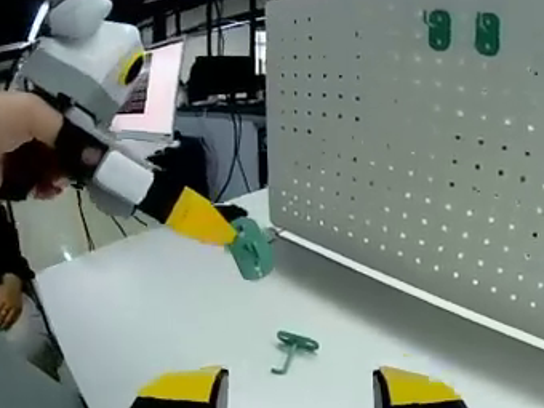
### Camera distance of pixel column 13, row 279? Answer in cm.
~73.5 cm

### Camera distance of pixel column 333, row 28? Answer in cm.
~37.9 cm

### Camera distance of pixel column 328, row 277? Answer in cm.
~44.4 cm

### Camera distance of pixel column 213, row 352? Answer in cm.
~32.1 cm

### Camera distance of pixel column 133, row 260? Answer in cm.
~49.7 cm

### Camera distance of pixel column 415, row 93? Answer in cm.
~32.7 cm

